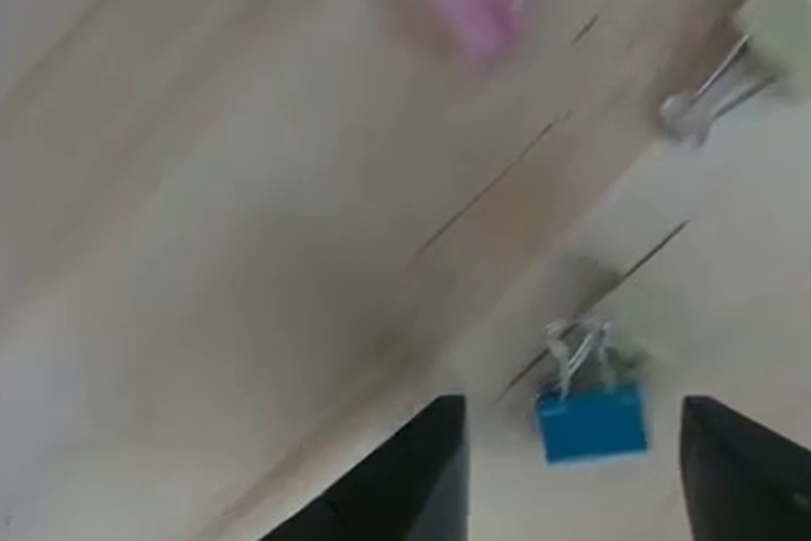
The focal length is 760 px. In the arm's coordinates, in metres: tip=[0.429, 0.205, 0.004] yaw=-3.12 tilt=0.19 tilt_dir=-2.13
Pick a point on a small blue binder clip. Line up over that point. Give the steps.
Small blue binder clip: at (590, 424)
Spot straight below the gripper: (591, 429)
Error right in the picture ~ 0.000 m
Error up in the picture ~ 0.000 m
Picture right, in the arm's axes = (cos(yaw), sin(yaw)) = (cos(-3.12), sin(-3.12)) = (-1.000, -0.022)
Picture up, in the arm's axes = (-sin(yaw), cos(yaw)) = (0.022, -1.000)
Move = error right * picture right + error up * picture up = 0.000 * (-1.000, -0.022) + 0.000 * (0.022, -1.000) = (0.000, 0.000) m
Target = tip + move = (0.429, 0.205) + (0.000, 0.000) = (0.429, 0.205) m
Distance to move = sqrt(0.000**2 + 0.000**2) = 0.000 m
Lined up before the move (within 0.02 m)? 0.000 < 0.02, so yes
